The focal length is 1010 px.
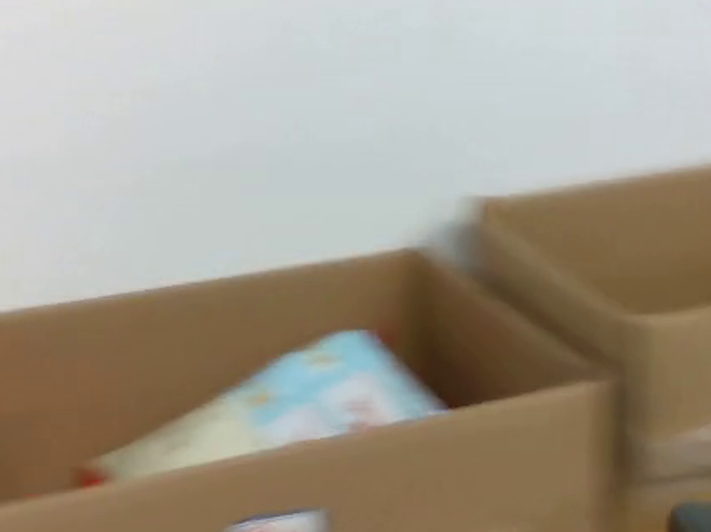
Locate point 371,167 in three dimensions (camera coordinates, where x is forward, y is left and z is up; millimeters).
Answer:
(587, -9, 57)

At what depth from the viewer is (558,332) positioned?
51.0 centimetres

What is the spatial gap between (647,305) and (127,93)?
0.341 meters

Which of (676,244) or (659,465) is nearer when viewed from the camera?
(659,465)

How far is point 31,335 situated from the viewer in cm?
55.4

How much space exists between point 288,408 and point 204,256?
102 millimetres

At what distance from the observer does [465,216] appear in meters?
0.612

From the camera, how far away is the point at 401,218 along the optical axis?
0.601 m

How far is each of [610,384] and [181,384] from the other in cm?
26.0

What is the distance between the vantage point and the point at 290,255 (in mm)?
591

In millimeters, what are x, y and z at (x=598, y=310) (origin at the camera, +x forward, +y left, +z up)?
(468, -111, -21)

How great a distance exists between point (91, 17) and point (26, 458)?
24.8 centimetres

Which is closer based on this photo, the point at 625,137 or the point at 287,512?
the point at 287,512

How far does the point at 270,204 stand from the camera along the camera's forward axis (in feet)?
1.896

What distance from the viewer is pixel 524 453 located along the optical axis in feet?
1.405

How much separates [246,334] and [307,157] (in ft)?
0.355

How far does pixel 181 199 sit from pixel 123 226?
35 millimetres

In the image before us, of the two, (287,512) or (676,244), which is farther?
(676,244)

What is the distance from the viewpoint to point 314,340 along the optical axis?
60.5cm

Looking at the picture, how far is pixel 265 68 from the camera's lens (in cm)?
55.3

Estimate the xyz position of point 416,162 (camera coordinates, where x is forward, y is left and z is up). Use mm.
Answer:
(592, -36, 60)
